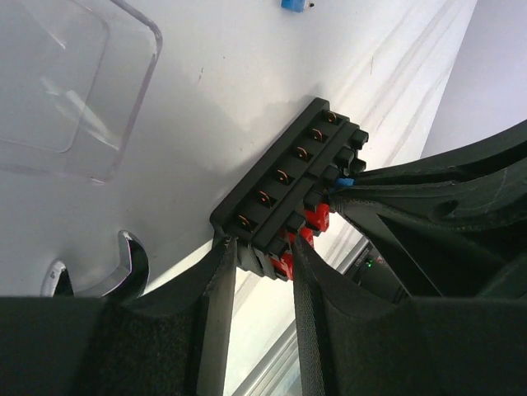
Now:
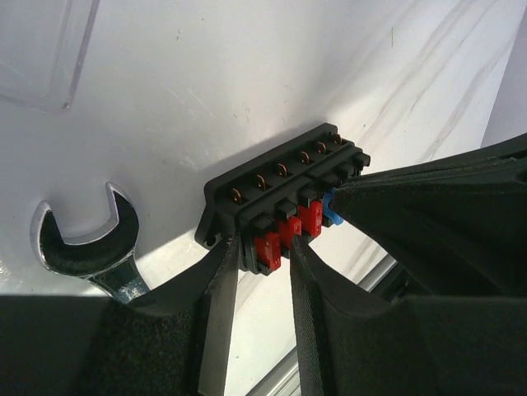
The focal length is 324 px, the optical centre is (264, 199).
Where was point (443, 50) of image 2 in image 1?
[406, 74]
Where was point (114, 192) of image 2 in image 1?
[128, 240]
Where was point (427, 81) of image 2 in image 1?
[392, 102]
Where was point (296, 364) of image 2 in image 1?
[266, 369]
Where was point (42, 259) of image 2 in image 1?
hidden
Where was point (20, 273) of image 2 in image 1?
hidden
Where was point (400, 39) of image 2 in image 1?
[377, 66]
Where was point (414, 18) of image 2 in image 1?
[389, 47]
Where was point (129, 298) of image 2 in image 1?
hidden
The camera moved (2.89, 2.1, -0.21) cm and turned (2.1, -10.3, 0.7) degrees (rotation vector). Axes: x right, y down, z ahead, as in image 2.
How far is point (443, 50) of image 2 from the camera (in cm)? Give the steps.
Match in image 1: (406, 74)
Lens distortion: small
With the camera's turn undone = (406, 74) rotated by (-2.1, 10.3, -0.7) degrees = (478, 73)
Shift in x = 478 − 443 = 35 px
Pixels from centre = 478 − 264 = 214 px
Depth = (focal length × move right − pixels from centre × move ahead) ÷ shift = (324 × 2.89 − 214 × (-0.21)) ÷ 35 = (936.36 − (-44.94)) ÷ 35 = 981.3 ÷ 35 = 28.0 cm
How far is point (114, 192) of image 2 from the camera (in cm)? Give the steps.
Match in image 1: (128, 240)
Lens distortion: small
With the camera's turn undone = (128, 240) rotated by (-2.1, 10.3, -0.7) degrees = (192, 251)
Shift in x = 192 − 114 = 78 px
Pixels from centre = 192 − 264 = -72 px
Depth = (focal length × move right − pixels from centre × move ahead) ÷ shift = (324 × 2.89 − (-72) × (-0.21)) ÷ 78 = (936.36 − 15.12) ÷ 78 = 921.24 ÷ 78 = 11.8 cm
